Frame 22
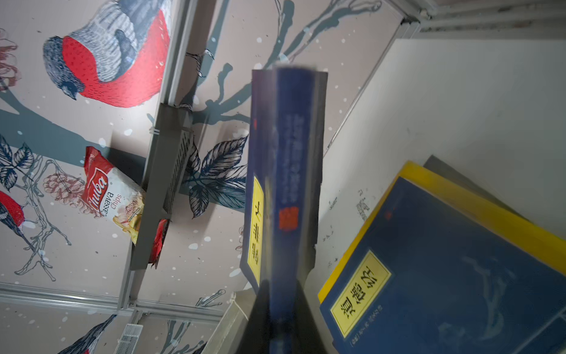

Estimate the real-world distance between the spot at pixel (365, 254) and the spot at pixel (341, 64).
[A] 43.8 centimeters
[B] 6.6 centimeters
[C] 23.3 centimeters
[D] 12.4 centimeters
[A] 43.8 centimeters
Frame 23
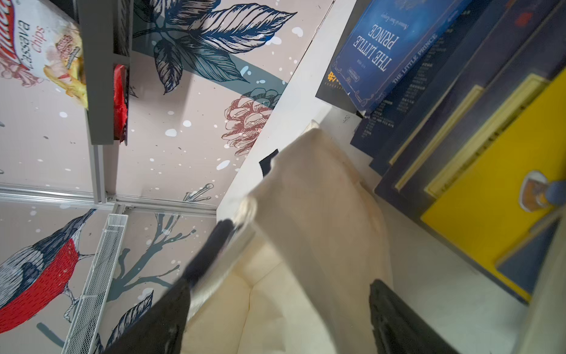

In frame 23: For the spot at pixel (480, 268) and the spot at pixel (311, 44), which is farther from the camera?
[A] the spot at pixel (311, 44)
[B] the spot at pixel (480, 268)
[A] the spot at pixel (311, 44)
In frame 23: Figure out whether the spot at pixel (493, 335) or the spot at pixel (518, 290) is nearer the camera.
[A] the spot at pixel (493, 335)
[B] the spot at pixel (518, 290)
[B] the spot at pixel (518, 290)
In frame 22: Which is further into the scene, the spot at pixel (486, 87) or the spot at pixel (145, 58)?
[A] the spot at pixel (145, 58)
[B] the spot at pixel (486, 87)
[A] the spot at pixel (145, 58)
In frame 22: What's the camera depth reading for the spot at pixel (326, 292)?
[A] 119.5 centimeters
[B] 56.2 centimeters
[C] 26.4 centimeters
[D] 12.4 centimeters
[C] 26.4 centimeters
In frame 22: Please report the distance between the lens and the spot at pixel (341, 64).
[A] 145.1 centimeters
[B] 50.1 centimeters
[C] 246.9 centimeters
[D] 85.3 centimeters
[B] 50.1 centimeters
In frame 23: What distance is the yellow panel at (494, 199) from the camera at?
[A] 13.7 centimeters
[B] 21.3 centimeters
[A] 13.7 centimeters
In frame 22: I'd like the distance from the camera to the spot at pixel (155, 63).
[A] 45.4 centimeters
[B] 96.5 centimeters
[A] 45.4 centimeters
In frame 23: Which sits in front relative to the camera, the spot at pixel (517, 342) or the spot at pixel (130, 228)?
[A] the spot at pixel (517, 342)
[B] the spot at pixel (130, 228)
[A] the spot at pixel (517, 342)
